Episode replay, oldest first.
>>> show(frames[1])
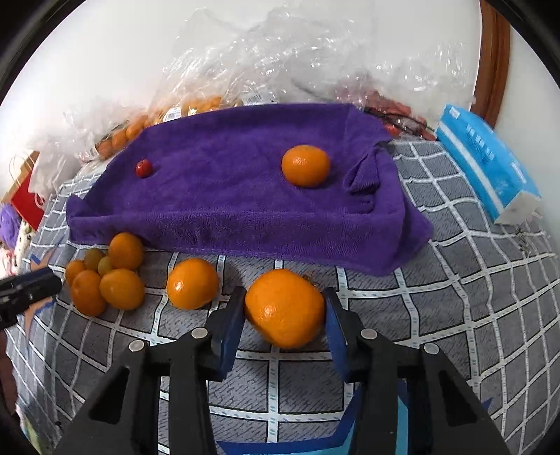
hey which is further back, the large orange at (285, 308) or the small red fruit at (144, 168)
The small red fruit.
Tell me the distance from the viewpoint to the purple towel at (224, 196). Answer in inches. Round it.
Around 7 inches.
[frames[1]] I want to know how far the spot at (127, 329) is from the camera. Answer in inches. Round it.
Around 5 inches.
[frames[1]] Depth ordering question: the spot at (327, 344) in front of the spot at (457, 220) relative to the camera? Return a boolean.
True
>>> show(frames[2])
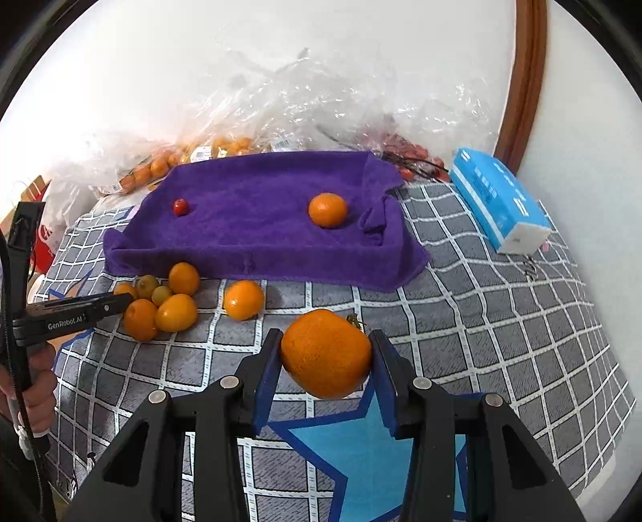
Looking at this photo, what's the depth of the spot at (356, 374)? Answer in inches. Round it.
Around 4 inches.
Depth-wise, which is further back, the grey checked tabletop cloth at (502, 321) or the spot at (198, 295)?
The spot at (198, 295).
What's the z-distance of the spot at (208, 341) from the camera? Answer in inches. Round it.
Around 7 inches.
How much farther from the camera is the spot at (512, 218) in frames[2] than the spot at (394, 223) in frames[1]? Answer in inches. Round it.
3 inches.
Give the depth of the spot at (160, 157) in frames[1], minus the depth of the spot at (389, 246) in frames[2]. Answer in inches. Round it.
2 inches.
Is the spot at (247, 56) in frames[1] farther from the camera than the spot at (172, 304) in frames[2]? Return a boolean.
True
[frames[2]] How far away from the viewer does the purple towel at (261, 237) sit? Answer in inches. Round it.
Around 10 inches.
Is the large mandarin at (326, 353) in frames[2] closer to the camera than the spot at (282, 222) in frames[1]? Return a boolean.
True
